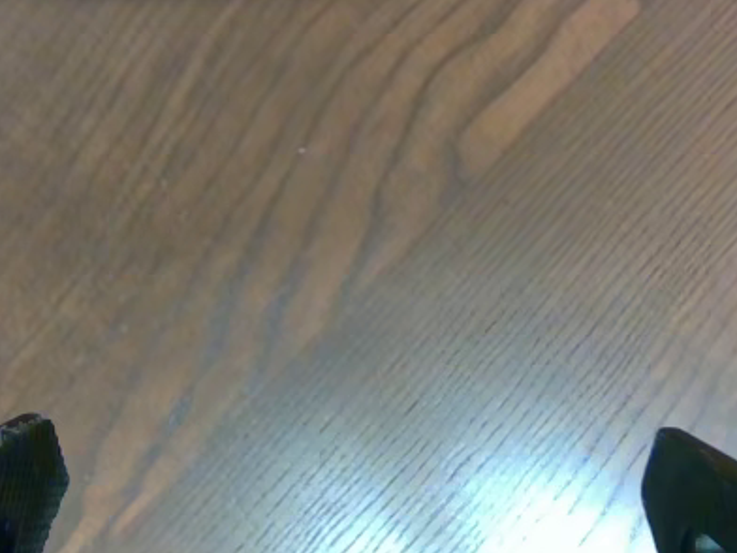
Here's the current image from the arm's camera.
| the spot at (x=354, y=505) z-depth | 280 millimetres |
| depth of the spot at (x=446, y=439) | 278 millimetres |
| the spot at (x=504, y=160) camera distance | 262 millimetres |
